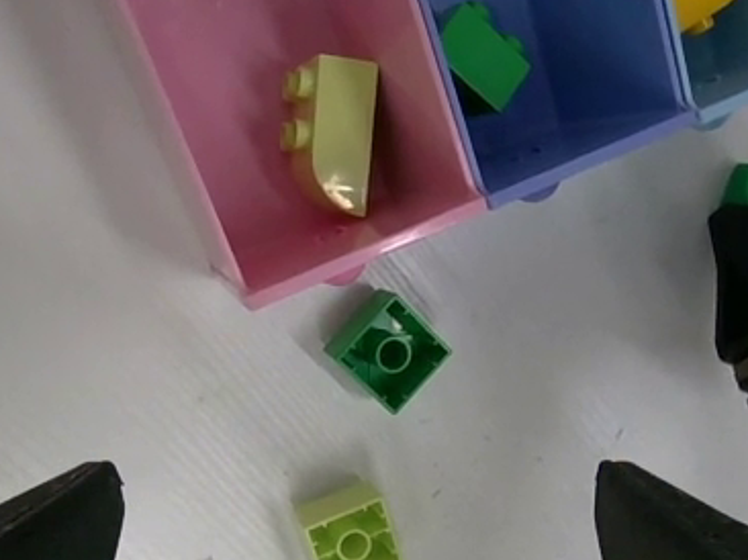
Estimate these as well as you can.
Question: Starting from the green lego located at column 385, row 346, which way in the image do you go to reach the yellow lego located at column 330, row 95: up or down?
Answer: up

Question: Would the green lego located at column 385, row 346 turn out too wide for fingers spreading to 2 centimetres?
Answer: yes

